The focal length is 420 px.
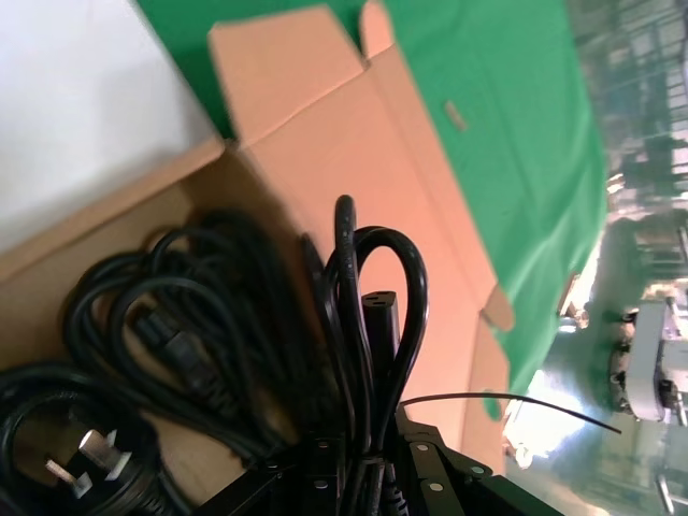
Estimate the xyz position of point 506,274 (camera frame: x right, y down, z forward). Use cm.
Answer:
(16.6, 1.4, 43.5)

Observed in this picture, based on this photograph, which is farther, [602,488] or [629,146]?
[629,146]

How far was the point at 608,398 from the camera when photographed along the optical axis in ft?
9.527

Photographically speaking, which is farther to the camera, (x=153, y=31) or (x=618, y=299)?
(x=618, y=299)

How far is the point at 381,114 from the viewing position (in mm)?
302

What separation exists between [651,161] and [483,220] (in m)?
4.563

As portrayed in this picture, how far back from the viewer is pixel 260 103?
7.51 inches

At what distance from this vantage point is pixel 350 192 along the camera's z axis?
0.238m

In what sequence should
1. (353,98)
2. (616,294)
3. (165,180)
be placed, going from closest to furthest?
(165,180)
(353,98)
(616,294)

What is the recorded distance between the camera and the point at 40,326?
16.3cm

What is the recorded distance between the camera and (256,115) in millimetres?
185

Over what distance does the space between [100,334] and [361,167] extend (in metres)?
0.165

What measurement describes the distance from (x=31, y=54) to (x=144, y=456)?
0.536ft

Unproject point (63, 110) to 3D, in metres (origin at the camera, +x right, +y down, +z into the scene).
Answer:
(-0.118, -0.063, 0.175)

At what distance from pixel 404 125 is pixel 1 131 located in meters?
0.251

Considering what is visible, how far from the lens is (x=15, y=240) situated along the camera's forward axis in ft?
0.535

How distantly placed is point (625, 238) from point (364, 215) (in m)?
3.762

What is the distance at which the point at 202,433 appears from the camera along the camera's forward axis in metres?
0.207

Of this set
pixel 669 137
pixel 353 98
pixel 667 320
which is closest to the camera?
pixel 353 98

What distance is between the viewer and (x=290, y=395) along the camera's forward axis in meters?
0.211

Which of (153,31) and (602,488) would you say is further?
(602,488)

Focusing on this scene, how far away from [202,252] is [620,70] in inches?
172.85

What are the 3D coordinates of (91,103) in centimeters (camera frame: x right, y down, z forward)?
(-11.1, -6.8, 18.2)
